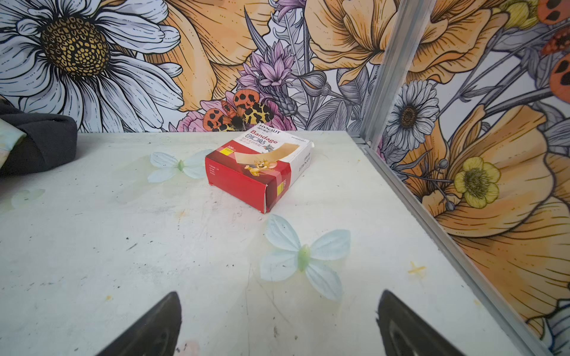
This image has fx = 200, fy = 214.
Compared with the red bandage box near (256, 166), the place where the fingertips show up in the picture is lower.
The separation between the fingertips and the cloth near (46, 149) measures 40 cm.
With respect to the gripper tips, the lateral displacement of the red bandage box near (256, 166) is 3 cm to the left.
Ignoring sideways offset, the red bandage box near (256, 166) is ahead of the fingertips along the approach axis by 19 cm.
